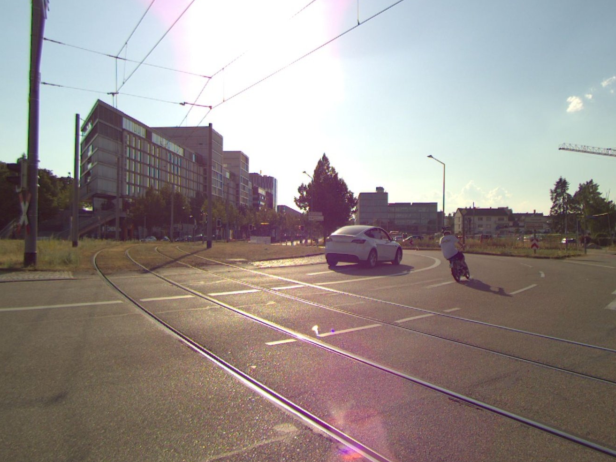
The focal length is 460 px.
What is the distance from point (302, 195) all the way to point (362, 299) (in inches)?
2734

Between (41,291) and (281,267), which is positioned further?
(281,267)

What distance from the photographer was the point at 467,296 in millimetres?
10136

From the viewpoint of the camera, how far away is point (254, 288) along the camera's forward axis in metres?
10.4

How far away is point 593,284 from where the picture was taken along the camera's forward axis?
43.6ft

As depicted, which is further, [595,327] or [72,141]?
[72,141]

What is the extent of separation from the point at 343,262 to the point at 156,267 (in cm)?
767

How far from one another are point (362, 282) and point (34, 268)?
9329 millimetres

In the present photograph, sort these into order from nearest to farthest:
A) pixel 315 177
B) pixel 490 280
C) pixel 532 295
pixel 532 295 → pixel 490 280 → pixel 315 177

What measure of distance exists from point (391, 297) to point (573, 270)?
38.5ft

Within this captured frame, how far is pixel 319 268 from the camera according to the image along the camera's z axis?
51.4 ft

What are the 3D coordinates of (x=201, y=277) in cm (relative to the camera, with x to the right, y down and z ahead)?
(-288, 120, 1244)

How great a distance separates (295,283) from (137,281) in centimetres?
391

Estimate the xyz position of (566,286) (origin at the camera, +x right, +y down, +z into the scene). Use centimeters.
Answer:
(694, 144, 1255)

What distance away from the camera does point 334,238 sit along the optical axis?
17.1 meters

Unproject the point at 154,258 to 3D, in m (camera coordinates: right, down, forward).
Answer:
(-6.08, 1.02, 18.16)

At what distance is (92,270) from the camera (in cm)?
1338

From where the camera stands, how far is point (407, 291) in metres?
10.6

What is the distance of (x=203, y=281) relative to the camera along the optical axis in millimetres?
11506

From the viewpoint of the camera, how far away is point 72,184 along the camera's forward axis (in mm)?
30514

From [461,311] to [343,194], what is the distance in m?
71.3

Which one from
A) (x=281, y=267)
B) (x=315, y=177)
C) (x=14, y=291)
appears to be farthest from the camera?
(x=315, y=177)
